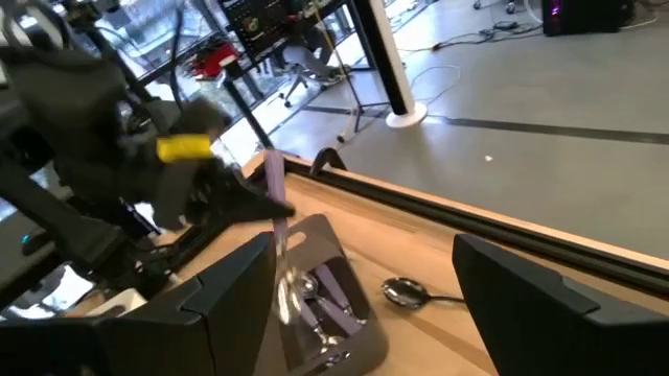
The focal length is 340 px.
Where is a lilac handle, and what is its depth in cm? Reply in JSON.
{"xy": [324, 273], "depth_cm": 46.1}
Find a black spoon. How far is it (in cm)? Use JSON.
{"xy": [405, 291], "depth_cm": 40.0}
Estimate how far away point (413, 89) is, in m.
2.77
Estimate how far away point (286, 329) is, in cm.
43.2
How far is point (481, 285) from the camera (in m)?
0.09
